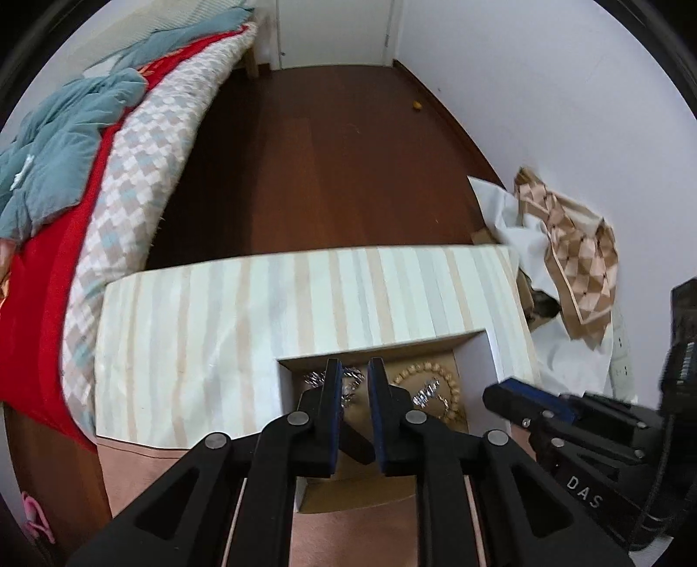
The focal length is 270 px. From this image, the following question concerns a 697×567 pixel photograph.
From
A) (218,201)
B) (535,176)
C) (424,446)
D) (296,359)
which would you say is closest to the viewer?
(424,446)

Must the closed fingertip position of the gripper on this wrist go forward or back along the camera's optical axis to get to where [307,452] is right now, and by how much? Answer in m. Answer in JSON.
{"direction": "back", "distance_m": 0.065}

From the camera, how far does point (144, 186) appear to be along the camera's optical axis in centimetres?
33.7

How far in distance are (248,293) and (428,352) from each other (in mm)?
201

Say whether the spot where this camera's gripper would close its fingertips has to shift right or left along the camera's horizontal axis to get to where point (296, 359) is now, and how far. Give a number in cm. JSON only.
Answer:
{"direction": "left", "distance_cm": 4.0}

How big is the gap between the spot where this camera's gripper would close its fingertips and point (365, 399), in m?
0.14

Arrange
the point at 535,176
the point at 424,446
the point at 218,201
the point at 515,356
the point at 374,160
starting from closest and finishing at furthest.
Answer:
the point at 424,446 < the point at 515,356 < the point at 535,176 < the point at 218,201 < the point at 374,160

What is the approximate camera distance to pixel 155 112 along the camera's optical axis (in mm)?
394

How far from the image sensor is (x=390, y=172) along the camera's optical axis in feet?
3.26

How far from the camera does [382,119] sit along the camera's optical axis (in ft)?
3.82

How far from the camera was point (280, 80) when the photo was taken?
1.34m

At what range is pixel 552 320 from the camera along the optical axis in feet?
1.88

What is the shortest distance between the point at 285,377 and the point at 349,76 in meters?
2.00

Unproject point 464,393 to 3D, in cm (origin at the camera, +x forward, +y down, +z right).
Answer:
(24.8, 10.1, 11.9)

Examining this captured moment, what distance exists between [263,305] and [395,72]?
2.18 m

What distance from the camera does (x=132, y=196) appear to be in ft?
1.05

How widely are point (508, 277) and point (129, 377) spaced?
1.646ft

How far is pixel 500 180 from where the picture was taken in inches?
37.00

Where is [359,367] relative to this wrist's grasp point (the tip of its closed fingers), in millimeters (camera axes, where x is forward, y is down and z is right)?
(122, 35, 9)

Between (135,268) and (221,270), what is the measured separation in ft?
0.61

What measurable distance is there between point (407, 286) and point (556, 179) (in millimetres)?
810

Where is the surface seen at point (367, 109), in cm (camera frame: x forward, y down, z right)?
(120.1, -101.8, 9.2)

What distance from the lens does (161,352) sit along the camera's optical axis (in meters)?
0.24

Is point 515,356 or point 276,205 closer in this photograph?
point 515,356

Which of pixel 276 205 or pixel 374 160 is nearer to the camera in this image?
pixel 276 205

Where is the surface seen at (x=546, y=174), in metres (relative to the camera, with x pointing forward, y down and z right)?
(0.675, -0.423, 0.686)

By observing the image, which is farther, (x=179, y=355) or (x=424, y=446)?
(x=179, y=355)
